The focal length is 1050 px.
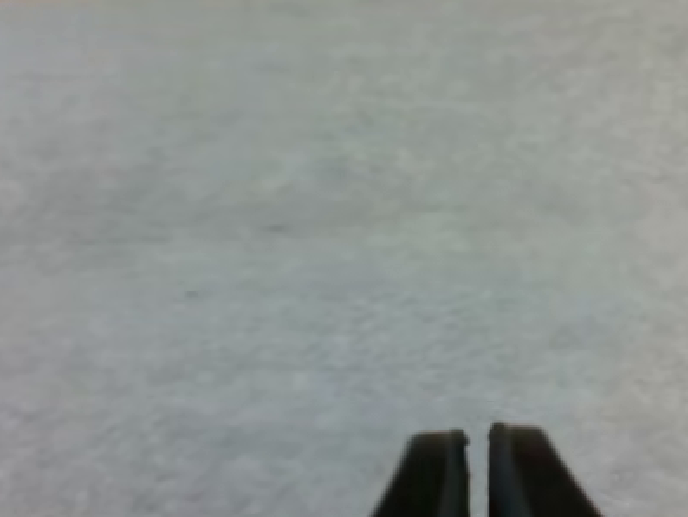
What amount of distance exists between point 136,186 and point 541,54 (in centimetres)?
23.6

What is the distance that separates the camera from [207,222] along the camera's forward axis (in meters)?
0.56

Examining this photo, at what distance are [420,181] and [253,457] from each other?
0.17 meters

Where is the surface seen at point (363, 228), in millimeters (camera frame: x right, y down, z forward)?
(10, -15, 535)

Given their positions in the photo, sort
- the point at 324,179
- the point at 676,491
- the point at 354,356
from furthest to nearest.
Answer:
the point at 324,179 > the point at 354,356 > the point at 676,491

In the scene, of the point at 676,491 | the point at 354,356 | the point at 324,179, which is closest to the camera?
the point at 676,491

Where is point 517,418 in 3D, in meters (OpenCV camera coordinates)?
(0.075, 0.069, 0.451)

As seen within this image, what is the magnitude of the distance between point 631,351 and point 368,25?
0.891 feet

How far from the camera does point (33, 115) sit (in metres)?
0.63

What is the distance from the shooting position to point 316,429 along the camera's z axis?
46.5 centimetres

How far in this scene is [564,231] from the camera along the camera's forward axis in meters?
0.51

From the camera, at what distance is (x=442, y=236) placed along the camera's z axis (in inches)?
20.57

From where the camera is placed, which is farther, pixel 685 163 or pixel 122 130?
pixel 122 130

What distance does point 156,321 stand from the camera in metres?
0.52

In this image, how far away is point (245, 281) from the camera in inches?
20.73

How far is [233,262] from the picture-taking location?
0.54 m

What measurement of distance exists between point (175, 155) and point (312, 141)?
0.08m

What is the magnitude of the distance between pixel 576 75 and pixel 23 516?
14.03 inches

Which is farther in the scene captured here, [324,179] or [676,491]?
[324,179]

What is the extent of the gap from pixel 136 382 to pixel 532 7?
0.31 m

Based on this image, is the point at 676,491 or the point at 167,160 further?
the point at 167,160

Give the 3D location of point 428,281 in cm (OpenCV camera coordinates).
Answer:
(4.1, 1.1, 50.7)

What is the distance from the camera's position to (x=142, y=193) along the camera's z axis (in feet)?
1.90
